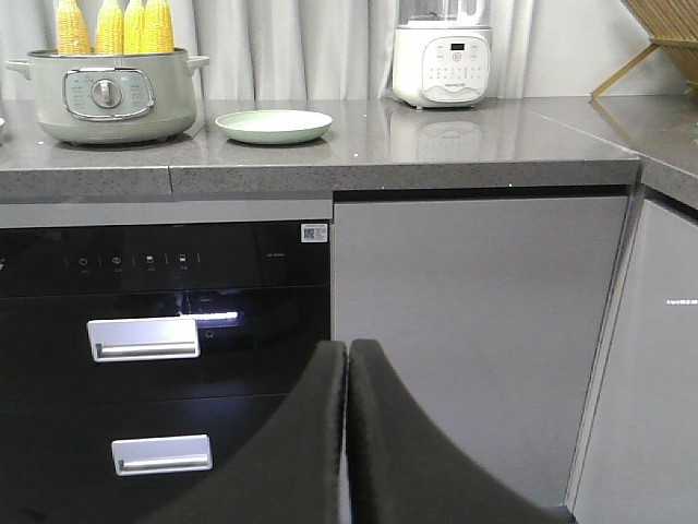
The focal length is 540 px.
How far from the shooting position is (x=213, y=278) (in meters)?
0.83

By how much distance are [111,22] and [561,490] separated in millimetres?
1204

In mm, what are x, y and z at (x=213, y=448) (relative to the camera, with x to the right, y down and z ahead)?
(-238, 360, 961)

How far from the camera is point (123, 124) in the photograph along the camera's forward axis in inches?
31.79

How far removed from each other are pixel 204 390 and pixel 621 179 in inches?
29.06

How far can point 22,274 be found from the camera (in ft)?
2.62

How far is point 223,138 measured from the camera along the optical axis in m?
0.91

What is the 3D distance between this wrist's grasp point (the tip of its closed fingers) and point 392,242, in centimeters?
71.3

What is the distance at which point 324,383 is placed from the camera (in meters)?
0.10

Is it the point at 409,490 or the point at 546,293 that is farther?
the point at 546,293

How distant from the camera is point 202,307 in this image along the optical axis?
2.782ft

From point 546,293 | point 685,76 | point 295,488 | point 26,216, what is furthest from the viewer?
point 685,76

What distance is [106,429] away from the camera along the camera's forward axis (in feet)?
3.03

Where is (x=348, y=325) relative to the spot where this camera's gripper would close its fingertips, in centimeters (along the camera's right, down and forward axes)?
(0.0, 10.3, 76.2)

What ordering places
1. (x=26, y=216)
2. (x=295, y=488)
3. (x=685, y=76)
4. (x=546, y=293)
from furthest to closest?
(x=685, y=76) → (x=546, y=293) → (x=26, y=216) → (x=295, y=488)

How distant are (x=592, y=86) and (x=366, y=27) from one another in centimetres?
60.4

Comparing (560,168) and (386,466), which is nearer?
(386,466)

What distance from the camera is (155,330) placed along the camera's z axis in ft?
2.81

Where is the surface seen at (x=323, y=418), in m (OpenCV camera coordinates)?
(-0.004, 0.027, 0.084)

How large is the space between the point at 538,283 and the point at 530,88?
2.308ft

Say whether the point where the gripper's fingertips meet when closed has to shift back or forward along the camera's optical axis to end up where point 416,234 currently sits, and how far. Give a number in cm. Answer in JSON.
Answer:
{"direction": "forward", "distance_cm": 70.6}

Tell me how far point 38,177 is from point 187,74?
284mm

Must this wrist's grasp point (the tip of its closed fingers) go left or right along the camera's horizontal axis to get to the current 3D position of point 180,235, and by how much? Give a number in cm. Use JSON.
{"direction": "left", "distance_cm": 24.7}

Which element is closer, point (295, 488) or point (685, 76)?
point (295, 488)

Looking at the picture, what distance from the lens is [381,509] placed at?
2.42 inches

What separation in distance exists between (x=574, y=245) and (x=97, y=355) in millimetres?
774

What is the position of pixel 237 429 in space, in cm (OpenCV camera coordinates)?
(-19.4, 32.4, 95.0)
